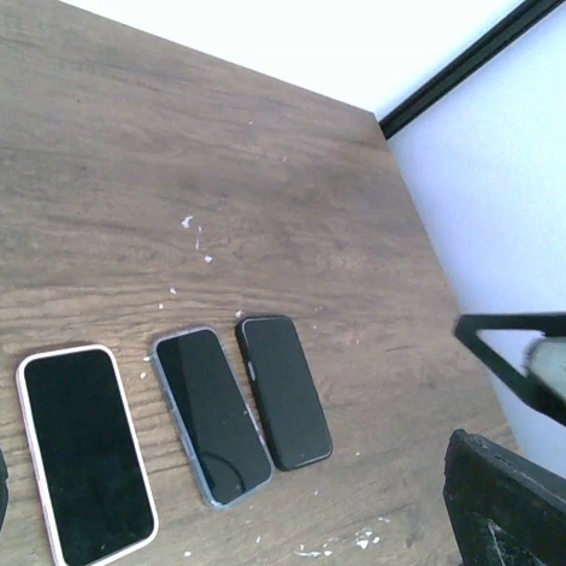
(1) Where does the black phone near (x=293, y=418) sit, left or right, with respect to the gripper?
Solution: right
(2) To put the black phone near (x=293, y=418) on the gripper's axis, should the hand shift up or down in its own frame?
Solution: down
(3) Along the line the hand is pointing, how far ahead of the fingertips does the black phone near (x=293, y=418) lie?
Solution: about 29.3 cm
